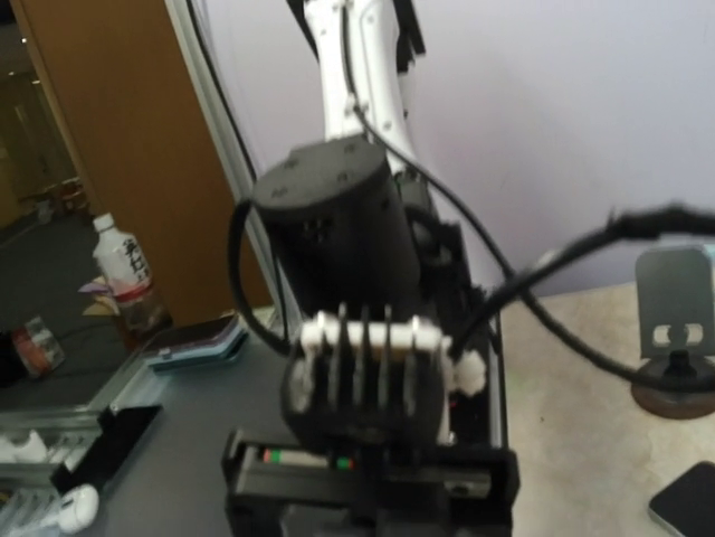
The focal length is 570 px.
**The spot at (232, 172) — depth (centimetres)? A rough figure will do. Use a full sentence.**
From the lens, the spot at (232, 172) is about 75cm away.

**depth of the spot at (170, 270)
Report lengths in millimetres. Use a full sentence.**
The camera is separated from the spot at (170, 270) by 1571mm.

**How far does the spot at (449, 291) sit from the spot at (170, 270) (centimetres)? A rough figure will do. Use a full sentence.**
The distance from the spot at (170, 270) to the spot at (449, 291) is 140cm.

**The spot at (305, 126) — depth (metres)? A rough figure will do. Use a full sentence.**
The depth of the spot at (305, 126) is 0.73m.

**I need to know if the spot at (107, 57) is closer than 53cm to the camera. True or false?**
false

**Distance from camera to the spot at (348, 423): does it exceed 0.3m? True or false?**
false

